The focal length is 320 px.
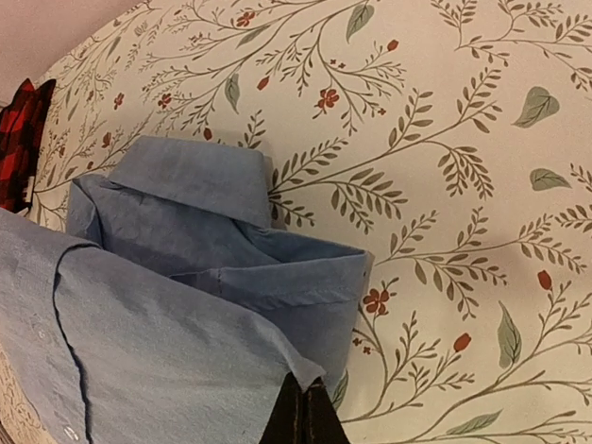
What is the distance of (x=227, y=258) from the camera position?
0.18 meters

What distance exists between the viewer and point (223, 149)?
19.4cm

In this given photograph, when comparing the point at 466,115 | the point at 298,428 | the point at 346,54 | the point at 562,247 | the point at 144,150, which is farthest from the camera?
the point at 144,150

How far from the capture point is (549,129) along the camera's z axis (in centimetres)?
12.3

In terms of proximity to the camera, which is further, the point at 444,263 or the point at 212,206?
the point at 212,206

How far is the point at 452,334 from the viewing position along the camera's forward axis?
13.4 cm

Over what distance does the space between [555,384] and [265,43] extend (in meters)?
0.27

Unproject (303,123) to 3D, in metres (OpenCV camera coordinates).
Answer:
(0.004, -0.056, 0.179)

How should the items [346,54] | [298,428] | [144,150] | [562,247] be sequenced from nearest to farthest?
[298,428], [562,247], [346,54], [144,150]

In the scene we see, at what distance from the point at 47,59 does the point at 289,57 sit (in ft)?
1.55

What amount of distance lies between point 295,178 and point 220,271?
0.215 ft

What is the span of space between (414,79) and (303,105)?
0.216 ft

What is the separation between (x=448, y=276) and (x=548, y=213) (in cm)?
6.0

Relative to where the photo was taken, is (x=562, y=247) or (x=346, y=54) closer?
(x=562, y=247)

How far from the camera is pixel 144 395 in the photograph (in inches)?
6.19

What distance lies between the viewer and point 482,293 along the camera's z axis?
13.1 centimetres

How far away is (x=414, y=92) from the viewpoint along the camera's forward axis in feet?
0.51

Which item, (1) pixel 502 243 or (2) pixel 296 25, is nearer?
(1) pixel 502 243

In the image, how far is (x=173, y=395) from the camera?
148mm

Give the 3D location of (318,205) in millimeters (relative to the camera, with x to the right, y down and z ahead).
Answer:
(12, -9, 169)

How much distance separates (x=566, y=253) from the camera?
11.5cm

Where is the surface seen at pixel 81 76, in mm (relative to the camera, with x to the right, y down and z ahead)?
(-268, -180, 312)

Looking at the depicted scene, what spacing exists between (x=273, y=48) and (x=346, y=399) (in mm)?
218
